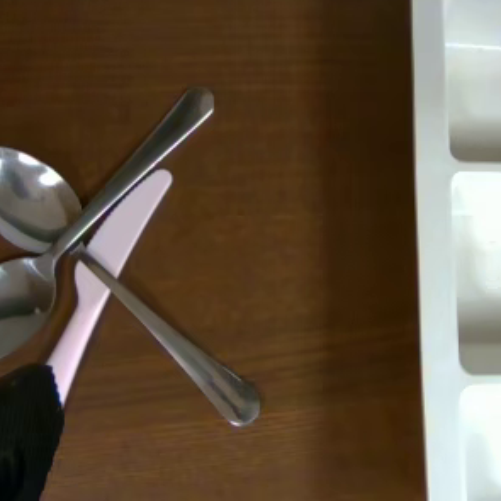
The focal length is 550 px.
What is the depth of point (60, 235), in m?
0.285
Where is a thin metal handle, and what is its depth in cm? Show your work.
Location: (230, 393)
Opposite edges: (99, 262), (254, 417)
Size in the image = sqrt((254 - 99)^2 + (417 - 262)^2) = 219 px
Physical size ≈ 11.3 cm
Depth = focal length * physical size / size in the image = 550 * 11.3 / 219 = 28.4 cm
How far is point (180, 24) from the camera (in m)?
0.326
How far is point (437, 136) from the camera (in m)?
0.272
